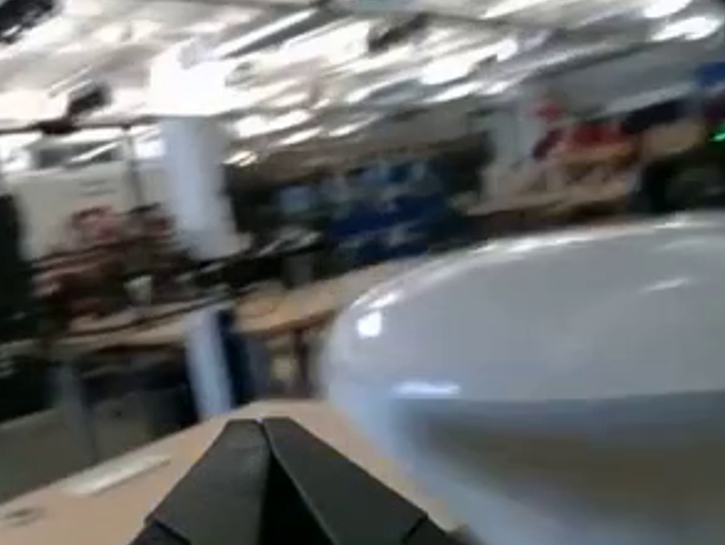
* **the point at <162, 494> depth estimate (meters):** 1.1
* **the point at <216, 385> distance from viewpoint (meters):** 2.3
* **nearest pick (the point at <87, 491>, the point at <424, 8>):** point at <87, 491>
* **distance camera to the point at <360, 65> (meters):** 5.6
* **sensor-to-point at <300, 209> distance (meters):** 4.9
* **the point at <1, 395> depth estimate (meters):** 3.4
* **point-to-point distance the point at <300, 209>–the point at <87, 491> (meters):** 3.8
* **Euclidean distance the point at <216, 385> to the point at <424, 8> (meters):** 3.9
